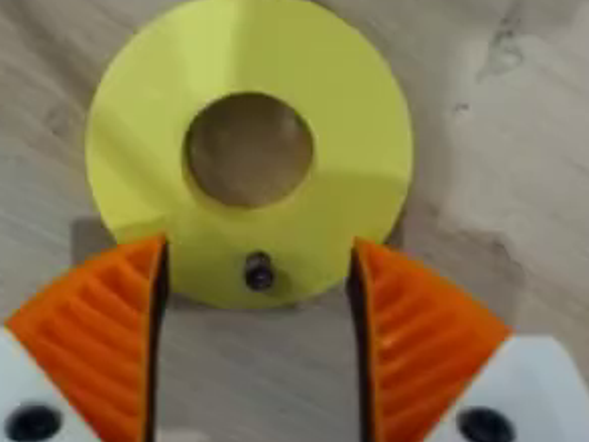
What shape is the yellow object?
It is a round, flat ring with a circular hole in it.
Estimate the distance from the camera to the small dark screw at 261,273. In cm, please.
That's 20.9 cm.
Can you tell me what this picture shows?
A flat yellow ring with a small dark peg or screw on it lies on a wooden-looking surface, between two orange-and-white gripper fingers.
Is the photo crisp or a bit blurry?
A bit blurry.
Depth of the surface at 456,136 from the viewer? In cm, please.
The surface at 456,136 sits about 21.9 cm away.
